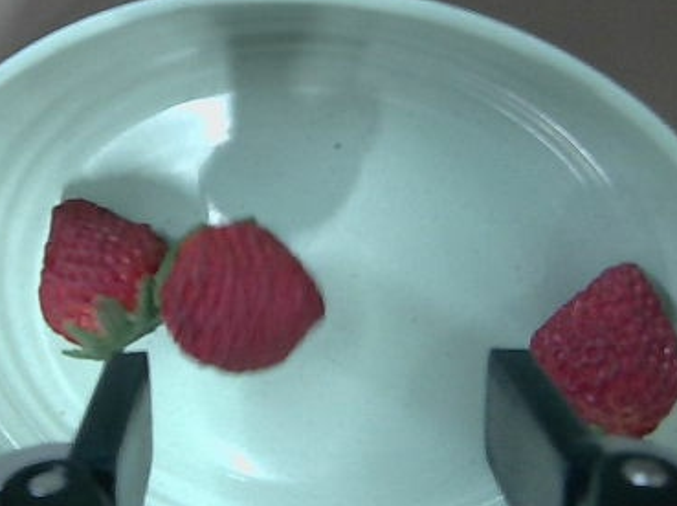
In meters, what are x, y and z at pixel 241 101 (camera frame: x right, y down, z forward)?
(-0.020, -0.030, 0.170)

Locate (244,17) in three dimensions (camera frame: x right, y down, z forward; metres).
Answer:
(-0.017, -0.042, 0.150)

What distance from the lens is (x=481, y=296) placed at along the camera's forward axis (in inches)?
7.97

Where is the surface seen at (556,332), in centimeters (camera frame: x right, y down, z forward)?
(4.7, 1.7, 19.2)

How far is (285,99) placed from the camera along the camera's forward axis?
17.0 cm

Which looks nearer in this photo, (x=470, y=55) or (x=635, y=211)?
(x=470, y=55)

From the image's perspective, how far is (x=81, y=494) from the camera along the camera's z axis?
0.104m

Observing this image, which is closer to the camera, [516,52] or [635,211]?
[516,52]

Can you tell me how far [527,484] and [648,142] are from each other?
66 mm

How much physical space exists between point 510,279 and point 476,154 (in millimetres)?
36

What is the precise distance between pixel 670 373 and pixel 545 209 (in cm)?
4.2

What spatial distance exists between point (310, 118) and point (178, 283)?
1.73 inches

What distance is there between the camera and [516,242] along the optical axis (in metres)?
0.192

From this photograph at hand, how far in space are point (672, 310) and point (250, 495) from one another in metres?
0.124

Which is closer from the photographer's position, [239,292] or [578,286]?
[239,292]

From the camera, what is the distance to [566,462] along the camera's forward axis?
118mm

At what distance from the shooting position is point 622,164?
0.168 m

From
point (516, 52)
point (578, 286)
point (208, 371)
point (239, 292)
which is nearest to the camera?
point (516, 52)

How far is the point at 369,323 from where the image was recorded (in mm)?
210

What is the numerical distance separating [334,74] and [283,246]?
43 mm

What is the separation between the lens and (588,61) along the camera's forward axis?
0.173 meters

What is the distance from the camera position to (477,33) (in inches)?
5.67

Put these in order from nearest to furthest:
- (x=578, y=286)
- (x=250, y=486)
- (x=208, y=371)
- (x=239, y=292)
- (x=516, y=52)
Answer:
1. (x=516, y=52)
2. (x=239, y=292)
3. (x=578, y=286)
4. (x=208, y=371)
5. (x=250, y=486)
